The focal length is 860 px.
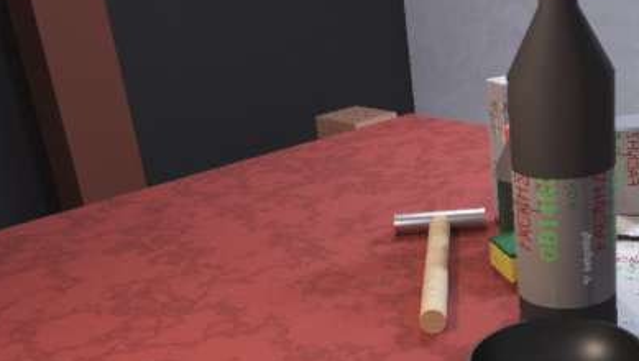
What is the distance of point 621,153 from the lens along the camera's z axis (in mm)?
978

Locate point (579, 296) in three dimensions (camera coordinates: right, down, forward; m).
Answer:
(0.218, 0.096, 0.696)

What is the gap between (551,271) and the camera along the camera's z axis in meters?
0.697

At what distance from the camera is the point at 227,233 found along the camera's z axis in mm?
1138

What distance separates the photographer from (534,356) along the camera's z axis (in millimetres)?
686

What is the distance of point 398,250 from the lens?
3.276 feet

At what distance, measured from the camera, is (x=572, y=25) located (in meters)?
0.656

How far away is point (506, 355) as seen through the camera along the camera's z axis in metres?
0.683

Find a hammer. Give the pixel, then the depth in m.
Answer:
(437, 255), 0.899 m

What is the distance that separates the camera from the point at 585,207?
675mm
